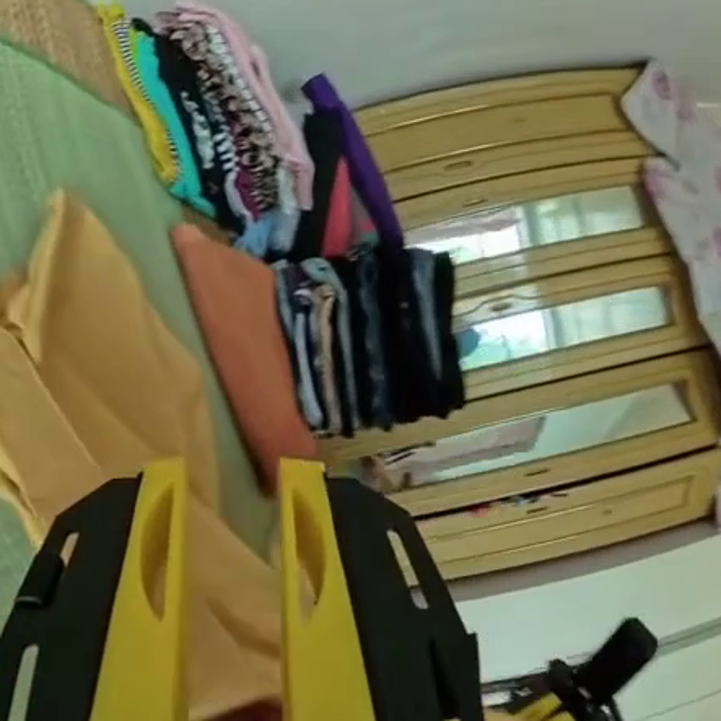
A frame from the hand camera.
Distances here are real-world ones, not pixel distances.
Question: What distance separates the spot at pixel (497, 251) from the spot at pixel (428, 363)?
Answer: 0.66 metres

Question: The spot at pixel (184, 355) — depth?
Answer: 0.45 metres

Question: What depth does the camera see the spot at pixel (428, 363) at?
Answer: 1.00 metres

